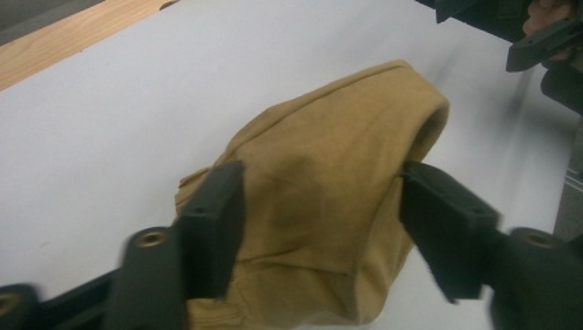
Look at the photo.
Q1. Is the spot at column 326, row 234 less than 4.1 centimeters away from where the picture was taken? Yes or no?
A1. No

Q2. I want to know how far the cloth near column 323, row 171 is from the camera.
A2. Roughly 9.5 centimeters from the viewpoint.

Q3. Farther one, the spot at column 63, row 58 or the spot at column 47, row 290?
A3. That's the spot at column 63, row 58.

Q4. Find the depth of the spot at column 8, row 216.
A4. It's roughly 23.1 centimeters from the lens.

